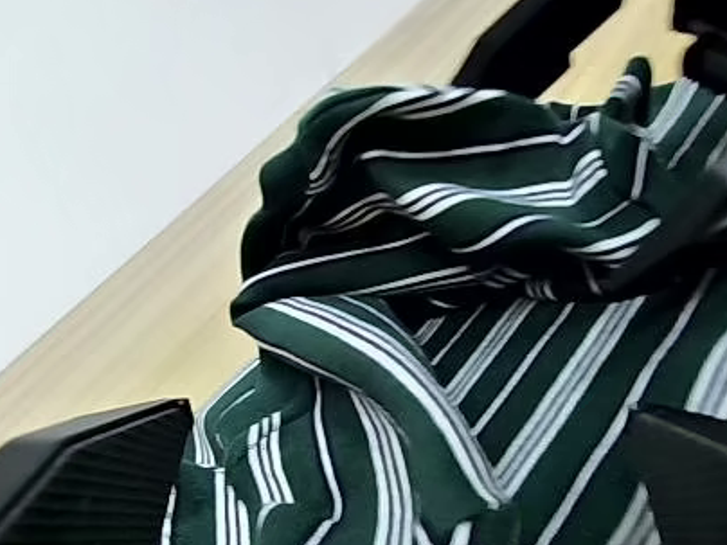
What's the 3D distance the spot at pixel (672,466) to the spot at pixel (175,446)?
7.9 cm.

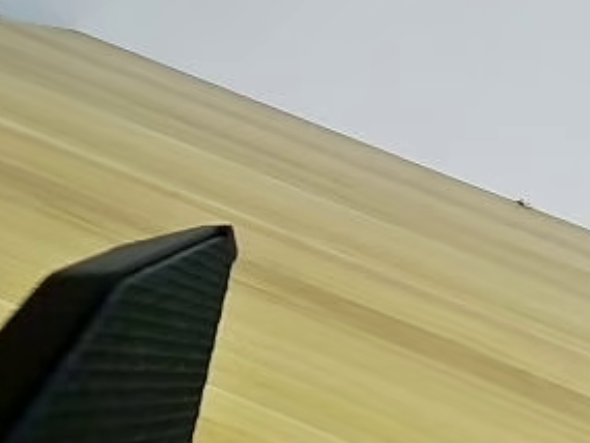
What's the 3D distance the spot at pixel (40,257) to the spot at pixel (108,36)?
53.9 cm.

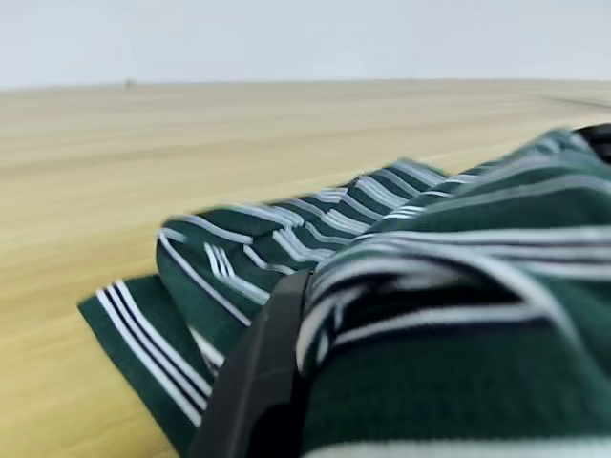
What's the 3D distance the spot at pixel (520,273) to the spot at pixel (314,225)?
12.1 cm.

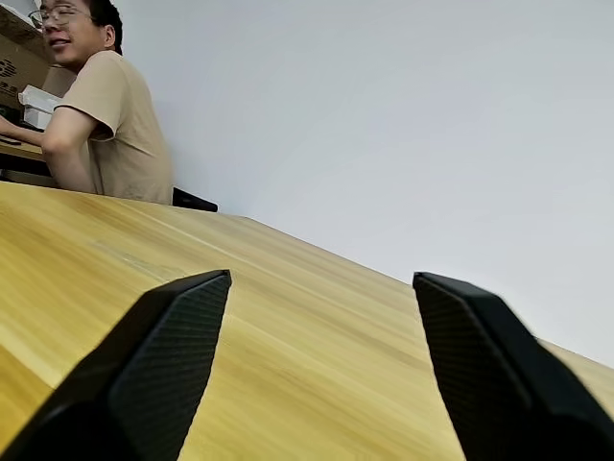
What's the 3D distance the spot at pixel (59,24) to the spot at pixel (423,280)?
115.7 cm.

